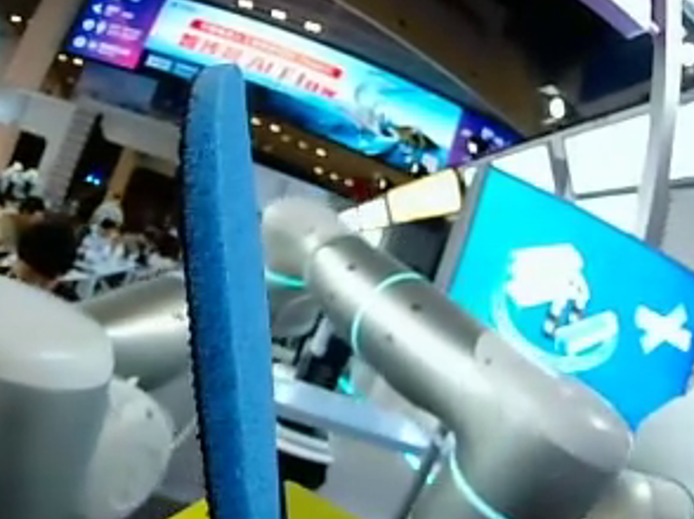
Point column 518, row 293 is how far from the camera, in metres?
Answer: I'd say 1.517 metres.
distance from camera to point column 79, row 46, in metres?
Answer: Roughly 5.766 metres.
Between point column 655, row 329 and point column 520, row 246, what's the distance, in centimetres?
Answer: It's about 62.2 centimetres.
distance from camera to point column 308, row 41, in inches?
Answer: That's 246.5 inches.
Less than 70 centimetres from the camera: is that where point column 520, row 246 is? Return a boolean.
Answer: False
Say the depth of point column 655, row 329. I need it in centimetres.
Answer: About 153.4 centimetres.
